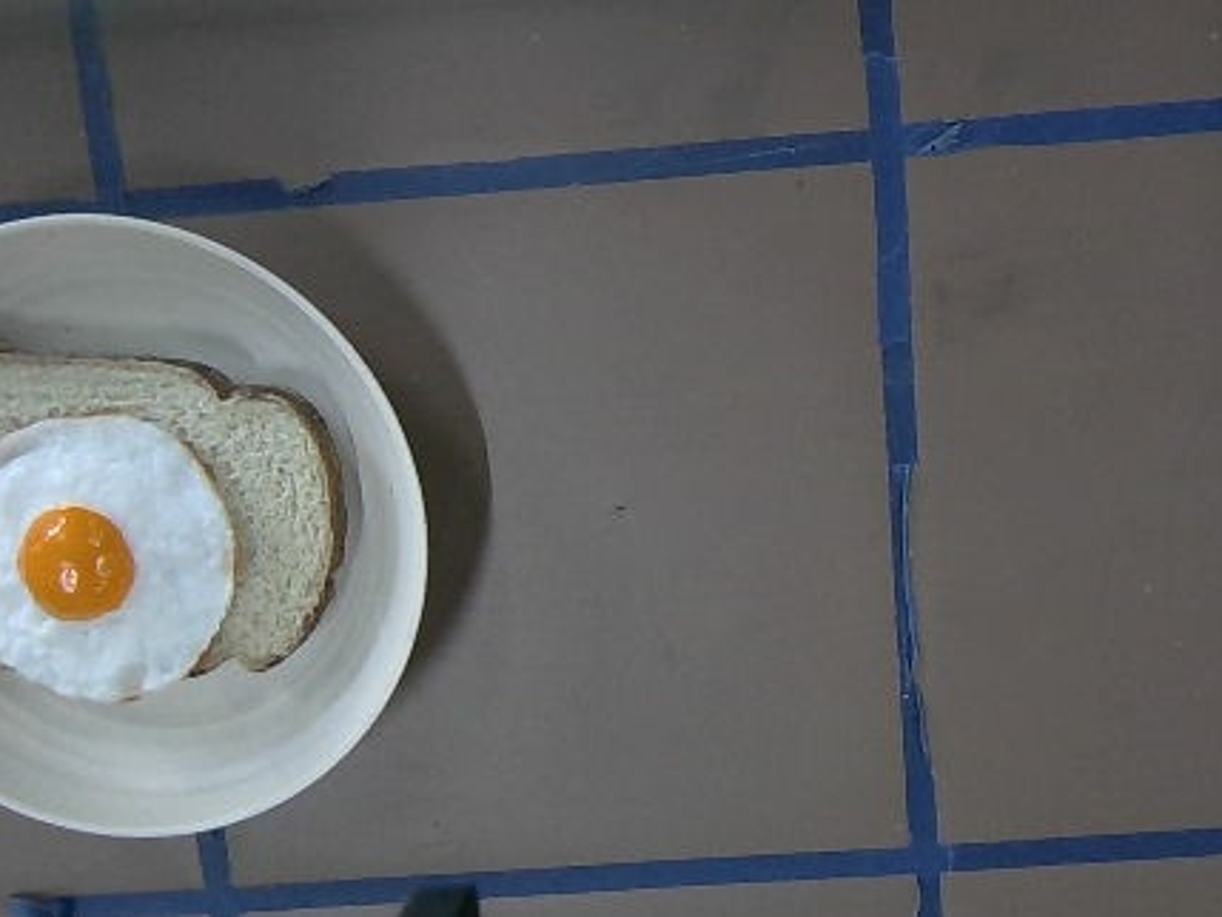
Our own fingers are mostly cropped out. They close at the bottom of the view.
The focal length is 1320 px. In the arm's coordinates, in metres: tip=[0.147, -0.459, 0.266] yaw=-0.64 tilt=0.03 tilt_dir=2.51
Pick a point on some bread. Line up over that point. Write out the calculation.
Bread: at (263, 445)
Spot straight below the gripper: (841, 517)
Offset right in the image ≈ -0.180 m
Offset up in the image ≈ 0.029 m
Image right, in the arm's axes = (cos(yaw), sin(yaw)) = (cos(-0.64), sin(-0.64)) = (0.802, -0.597)
Image up, in the arm's axes = (-sin(yaw), cos(yaw)) = (0.597, 0.802)
Move = offset right * image right + offset up * image up = -0.180 * (0.802, -0.597) + 0.029 * (0.597, 0.802) = (-0.127, 0.131) m
New position = tip + move = (0.147, -0.459) + (-0.127, 0.131) = (0.020, -0.328) m
Length of the move = sqrt((-0.127)^2 + 0.131^2) = 0.182 m
Lined up before moving (within 0.02 m)? 0.182 >= 0.02, so no
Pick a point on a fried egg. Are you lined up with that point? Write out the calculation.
Fried egg: at (84, 562)
Spot straight below the gripper: (841, 517)
Offset right in the image ≈ -0.233 m
Offset up in the image ≈ -0.004 m
Image right, in the arm's axes = (cos(yaw), sin(yaw)) = (cos(-0.64), sin(-0.64)) = (0.802, -0.597)
Image up, in the arm's axes = (-sin(yaw), cos(yaw)) = (0.597, 0.802)
Move = offset right * image right + offset up * image up = -0.233 * (0.802, -0.597) + (-0.004) * (0.597, 0.802) = (-0.189, 0.136) m
New position = tip + move = (0.147, -0.459) + (-0.189, 0.136) = (-0.042, -0.323) m
Length of the move = sqrt((-0.189)^2 + 0.136^2) = 0.233 m
Lined up (within 0.02 m)? 0.233 >= 0.02, so no
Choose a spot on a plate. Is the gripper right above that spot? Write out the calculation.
Plate: at (206, 753)
Spot straight below the gripper: (841, 517)
Offset right in the image ≈ -0.212 m
Offset up in the image ≈ -0.075 m
Image right, in the arm's axes = (cos(yaw), sin(yaw)) = (cos(-0.64), sin(-0.64)) = (0.802, -0.597)
Image up, in the arm's axes = (-sin(yaw), cos(yaw)) = (0.597, 0.802)
Move = offset right * image right + offset up * image up = -0.212 * (0.802, -0.597) + (-0.075) * (0.597, 0.802) = (-0.215, 0.066) m
New position = tip + move = (0.147, -0.459) + (-0.215, 0.066) = (-0.068, -0.393) m
Length of the move = sqrt((-0.215)^2 + 0.066^2) = 0.225 m
Lined up (within 0.02 m)? 0.225 >= 0.02, so no
